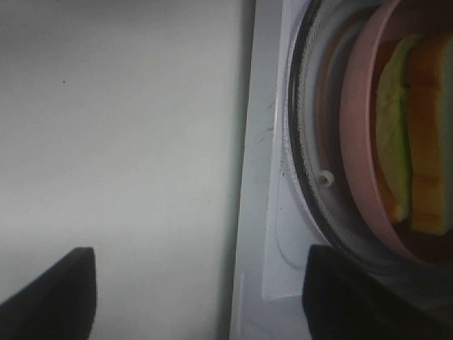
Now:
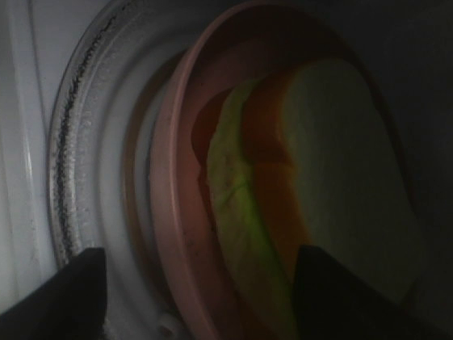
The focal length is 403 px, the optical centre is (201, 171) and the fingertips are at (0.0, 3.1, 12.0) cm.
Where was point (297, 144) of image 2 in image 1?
[446, 79]
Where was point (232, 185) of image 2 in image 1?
[391, 98]
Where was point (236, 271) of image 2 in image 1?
[382, 153]
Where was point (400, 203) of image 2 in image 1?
out of view
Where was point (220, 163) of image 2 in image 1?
[387, 82]
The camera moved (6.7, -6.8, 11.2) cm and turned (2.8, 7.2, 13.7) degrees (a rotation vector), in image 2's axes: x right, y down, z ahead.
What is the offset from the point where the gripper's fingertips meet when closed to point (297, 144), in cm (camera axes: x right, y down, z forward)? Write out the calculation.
Match in image 1: (446, 79)
Lens distortion: small
Without the rotation = (446, 79) rotated by (-2.8, -7.2, -13.7) degrees = (355, 59)
Shift in y = 59 − 144 = -85 px
Pixels from centre = 59 − 171 = -112 px
Depth = (focal length × move down − pixels from centre × move ahead) ÷ shift = (403 × (-6.8) − (-112) × 11.2) ÷ (-85) = (-2740.4 − (-1254.4)) ÷ (-85) = -1486 ÷ (-85) = 17.5 cm
Right of the camera = (x − centre x) × depth ÷ focal length = (297 − 201) × 17.5 ÷ 403 = 4.2 cm
Down from the camera = (y − centre y) × depth ÷ focal length = (144 − 171) × 17.5 ÷ 403 = -1.2 cm
Offset = (right, down, depth) − fingertips = (4.2, -1.2, 17.5) − (0.0, 3.1, 12.0) = (4.2, -4.3, 5.5) cm
Between the fingers? no
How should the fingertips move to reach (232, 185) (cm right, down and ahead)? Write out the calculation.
Match in image 1: (391, 98)
Lens distortion: small
Without the rotation = (391, 98) rotated by (-2.8, -7.2, -13.7) degrees = (312, 86)
Shift in y = 86 − 185 = -99 px
Pixels from centre = 86 − 171 = -85 px
Depth = (focal length × move down − pixels from centre × move ahead) ÷ shift = (403 × (-6.8) − (-85) × 11.2) ÷ (-99) = (-2740.4 − (-952)) ÷ (-99) = -1788.4 ÷ (-99) = 18.1 cm
Right of the camera = (x − centre x) × depth ÷ focal length = (232 − 201) × 18.1 ÷ 403 = 1.4 cm
Down from the camera = (y − centre y) × depth ÷ focal length = (185 − 171) × 18.1 ÷ 403 = 0.6 cm
Offset = (right, down, depth) − fingertips = (1.4, 0.6, 18.1) − (0.0, 3.1, 12.0) = (1.4, -2.5, 6.1) cm
Between the fingers? no
